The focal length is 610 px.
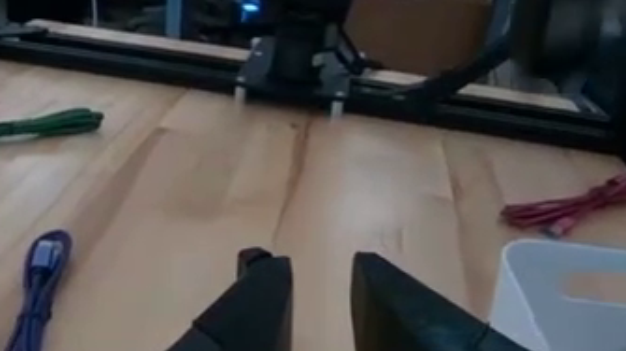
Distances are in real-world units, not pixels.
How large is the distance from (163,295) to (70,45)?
0.470 metres

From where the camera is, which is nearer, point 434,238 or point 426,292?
point 426,292

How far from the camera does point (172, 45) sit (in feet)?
2.549

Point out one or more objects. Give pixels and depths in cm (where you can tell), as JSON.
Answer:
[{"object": "tray", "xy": [570, 314], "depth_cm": 35.4}, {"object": "purple cable", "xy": [32, 308]}]

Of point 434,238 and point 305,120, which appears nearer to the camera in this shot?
point 434,238

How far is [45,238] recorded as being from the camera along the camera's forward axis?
0.375m

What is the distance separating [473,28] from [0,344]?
2.122 meters

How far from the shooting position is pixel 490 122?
673mm

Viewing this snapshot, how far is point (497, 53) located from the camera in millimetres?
648

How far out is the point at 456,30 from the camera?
7.283ft

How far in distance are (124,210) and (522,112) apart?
0.472 metres

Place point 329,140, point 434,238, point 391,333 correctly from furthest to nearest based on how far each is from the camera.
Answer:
point 329,140, point 434,238, point 391,333

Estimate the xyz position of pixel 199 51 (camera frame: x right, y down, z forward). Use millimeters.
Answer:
(-146, -157, 763)

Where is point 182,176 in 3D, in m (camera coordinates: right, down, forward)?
(-0.109, 0.001, 0.498)

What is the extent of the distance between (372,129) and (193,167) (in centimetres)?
21.4

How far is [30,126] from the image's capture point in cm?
52.1

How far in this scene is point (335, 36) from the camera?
2.194 ft

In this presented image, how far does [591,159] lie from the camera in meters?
0.658
